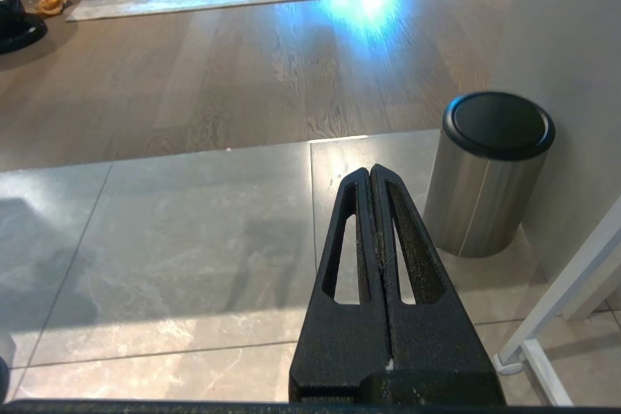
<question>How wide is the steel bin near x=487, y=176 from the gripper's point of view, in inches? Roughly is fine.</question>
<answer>8 in</answer>
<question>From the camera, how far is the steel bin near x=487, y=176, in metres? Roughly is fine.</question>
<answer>Around 0.70 m.</answer>
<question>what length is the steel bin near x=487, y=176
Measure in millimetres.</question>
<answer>353 mm end to end.</answer>
